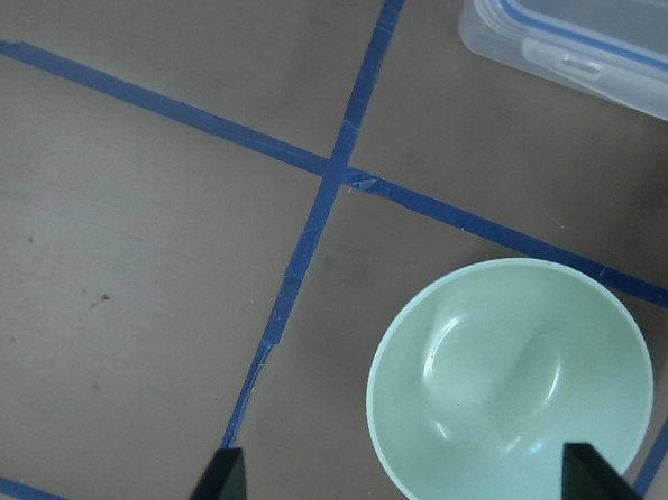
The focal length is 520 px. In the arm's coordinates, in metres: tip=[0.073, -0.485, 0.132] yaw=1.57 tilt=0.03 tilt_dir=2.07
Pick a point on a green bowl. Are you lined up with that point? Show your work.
Green bowl: pixel (514, 358)
Going straight down, the gripper lands at: (381, 372)
Gap right in the picture: about 0.078 m
Gap up in the picture: about -0.007 m, ignoring height (the point only appears above the landing spot because of the viewpoint)
Picture right, in the arm's axes = (cos(yaw), sin(yaw)) = (cos(1.57), sin(1.57)) = (0.001, 1.000)
Picture up, in the arm's axes = (-sin(yaw), cos(yaw)) = (-1.000, 0.001)
Move = gap right * picture right + gap up * picture up = 0.078 * (0.001, 1.000) + (-0.007) * (-1.000, 0.001) = (0.007, 0.078) m
New position = tip + move = (0.073, -0.485) + (0.007, 0.078) = (0.080, -0.407) m
Length of the move = sqrt(0.007^2 + 0.078^2) = 0.078 m
Lined up (within 0.02 m)? 0.078 >= 0.02, so no
